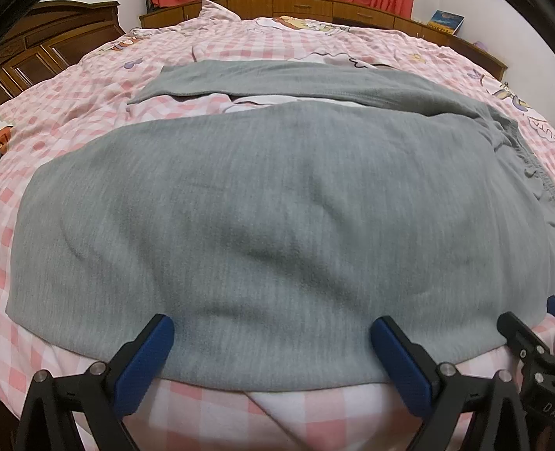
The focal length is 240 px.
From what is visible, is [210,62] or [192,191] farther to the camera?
[210,62]

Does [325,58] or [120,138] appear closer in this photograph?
[120,138]

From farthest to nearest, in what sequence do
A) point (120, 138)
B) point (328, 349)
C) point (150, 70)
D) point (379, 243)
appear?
point (150, 70)
point (120, 138)
point (379, 243)
point (328, 349)

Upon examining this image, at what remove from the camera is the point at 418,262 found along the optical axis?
0.341ft

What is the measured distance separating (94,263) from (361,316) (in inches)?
5.31

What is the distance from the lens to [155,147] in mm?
133

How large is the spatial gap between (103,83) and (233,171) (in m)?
0.409

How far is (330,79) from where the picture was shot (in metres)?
0.229

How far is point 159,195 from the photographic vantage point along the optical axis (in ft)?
0.370

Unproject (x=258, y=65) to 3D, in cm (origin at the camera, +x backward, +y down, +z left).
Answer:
(-30.0, -24.2, 2.7)

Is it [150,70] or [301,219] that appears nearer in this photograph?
[301,219]

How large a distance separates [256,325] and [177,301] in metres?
0.036

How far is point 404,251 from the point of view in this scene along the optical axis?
4.16 inches

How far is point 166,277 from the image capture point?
0.317 feet

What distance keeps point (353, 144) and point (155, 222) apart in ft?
0.390

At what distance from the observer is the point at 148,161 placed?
125 millimetres

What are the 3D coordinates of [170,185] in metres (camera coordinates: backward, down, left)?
(-0.116, -0.022, 0.056)

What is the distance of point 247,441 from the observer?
0.064 m

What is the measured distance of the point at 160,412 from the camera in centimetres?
6.9

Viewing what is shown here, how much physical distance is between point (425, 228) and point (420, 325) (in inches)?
1.97

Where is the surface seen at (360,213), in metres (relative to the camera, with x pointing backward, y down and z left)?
(-0.111, -0.006, -0.040)

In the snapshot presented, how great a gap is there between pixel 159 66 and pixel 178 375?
452 millimetres

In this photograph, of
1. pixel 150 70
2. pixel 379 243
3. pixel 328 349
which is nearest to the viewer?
pixel 328 349
